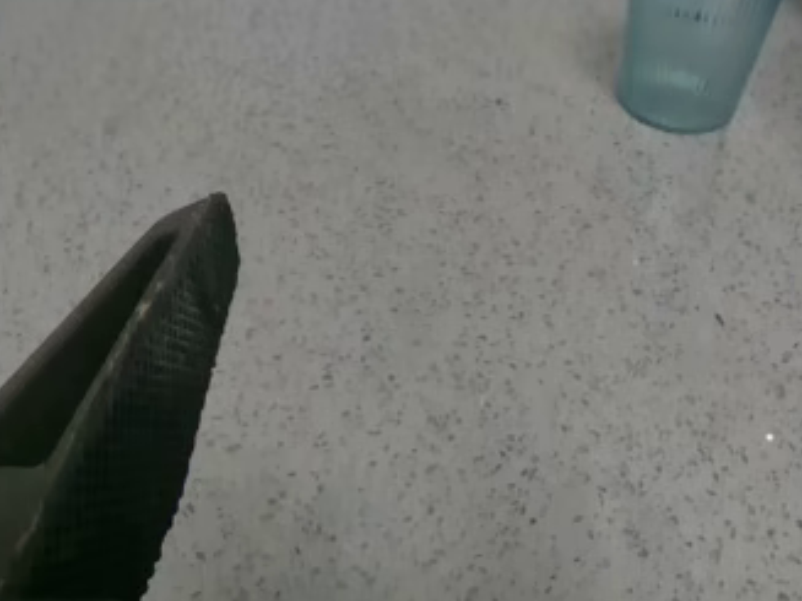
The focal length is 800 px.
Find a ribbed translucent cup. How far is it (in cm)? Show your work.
Pixel: (685, 40)
Edges: (630, 3), (771, 21)
Span in pixels = √((771 − 630)² + (21 − 3)²) = 142 px
Real span ≈ 7.2 cm
Depth = focal length × real span / span in pixels = 800 × 7.2 / 142 = 40.6 cm
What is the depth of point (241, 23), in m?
0.53
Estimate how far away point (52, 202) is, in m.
0.39
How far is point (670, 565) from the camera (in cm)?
27.1
